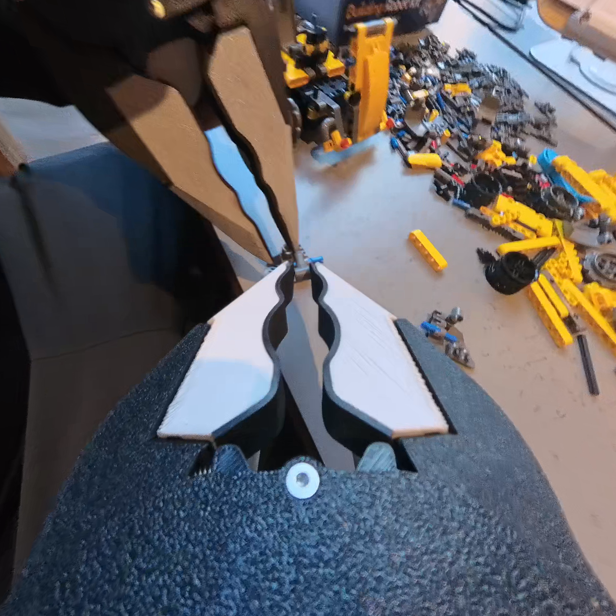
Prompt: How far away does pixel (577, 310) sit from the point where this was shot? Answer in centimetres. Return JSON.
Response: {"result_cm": 24.2}

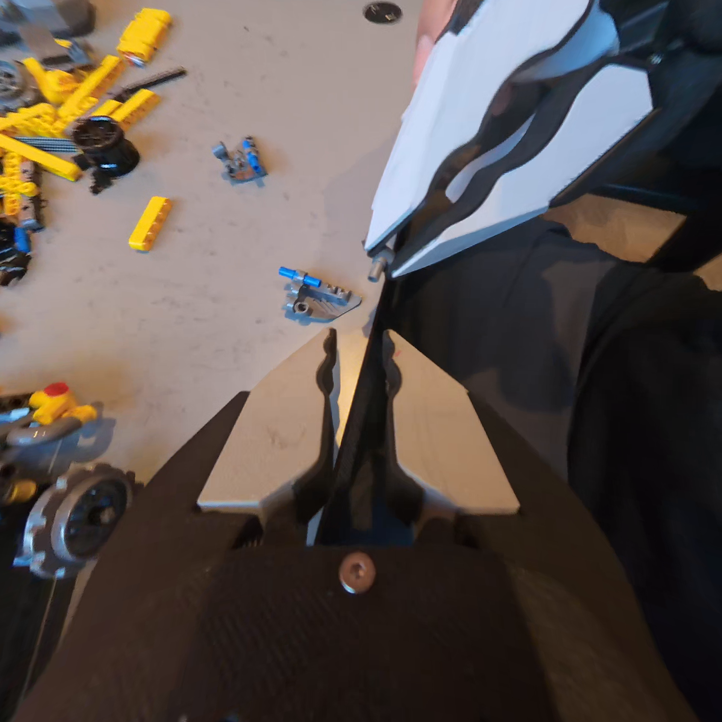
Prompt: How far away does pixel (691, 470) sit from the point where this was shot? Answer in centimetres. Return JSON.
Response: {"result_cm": 15.0}

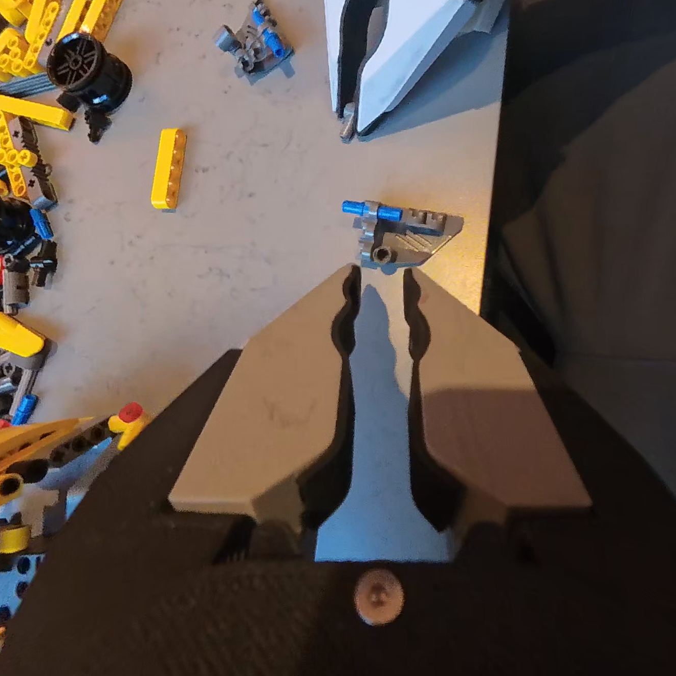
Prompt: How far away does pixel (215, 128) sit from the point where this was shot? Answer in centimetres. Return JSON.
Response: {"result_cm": 20.1}

